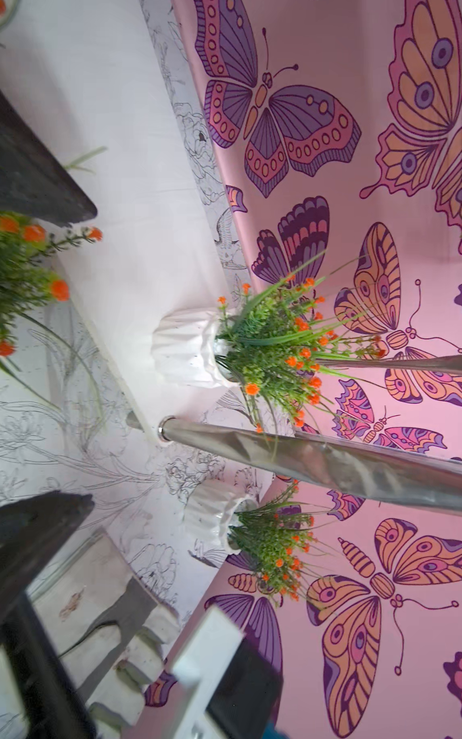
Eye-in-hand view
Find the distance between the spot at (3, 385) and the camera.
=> The depth is 263 mm.
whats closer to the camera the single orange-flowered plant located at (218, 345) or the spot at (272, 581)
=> The single orange-flowered plant located at (218, 345) is closer to the camera.
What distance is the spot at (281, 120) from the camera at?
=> Close to 419 mm.
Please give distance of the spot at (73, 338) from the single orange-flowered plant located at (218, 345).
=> Somewhere around 160 mm.
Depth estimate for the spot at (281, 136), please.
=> Looks like 430 mm.
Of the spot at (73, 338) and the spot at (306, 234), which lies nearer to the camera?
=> The spot at (73, 338), I think.
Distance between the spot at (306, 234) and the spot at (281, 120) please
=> Looks like 177 mm.
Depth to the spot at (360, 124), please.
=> About 377 mm.
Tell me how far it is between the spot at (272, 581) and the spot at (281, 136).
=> They're about 665 mm apart.
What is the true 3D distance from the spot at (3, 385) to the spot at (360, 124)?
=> It's about 542 mm.
